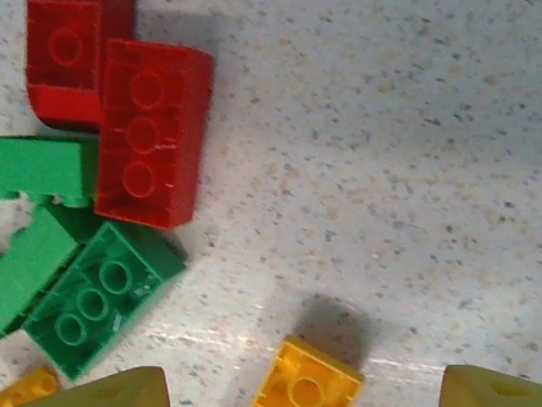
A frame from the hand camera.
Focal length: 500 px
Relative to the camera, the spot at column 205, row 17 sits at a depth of 19 centimetres.
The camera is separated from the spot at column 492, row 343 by 17 centimetres.
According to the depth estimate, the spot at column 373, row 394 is 19 centimetres from the camera.
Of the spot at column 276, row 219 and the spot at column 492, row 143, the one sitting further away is the spot at column 276, row 219.
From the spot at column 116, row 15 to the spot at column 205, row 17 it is 3 centimetres.
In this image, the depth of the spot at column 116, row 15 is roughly 18 centimetres.
